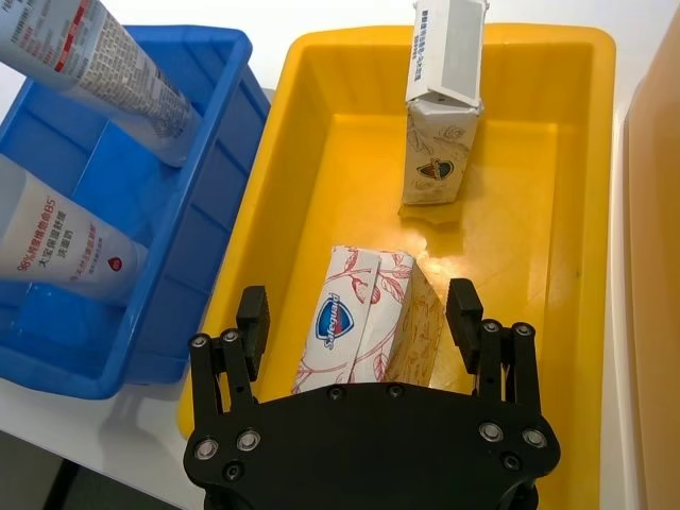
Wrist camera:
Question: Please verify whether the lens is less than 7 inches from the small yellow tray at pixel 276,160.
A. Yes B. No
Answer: B.

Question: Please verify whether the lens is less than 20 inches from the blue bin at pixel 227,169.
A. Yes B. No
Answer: A.

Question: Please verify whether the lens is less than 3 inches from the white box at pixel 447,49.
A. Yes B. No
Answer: B.

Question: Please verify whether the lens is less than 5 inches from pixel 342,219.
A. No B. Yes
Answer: A.

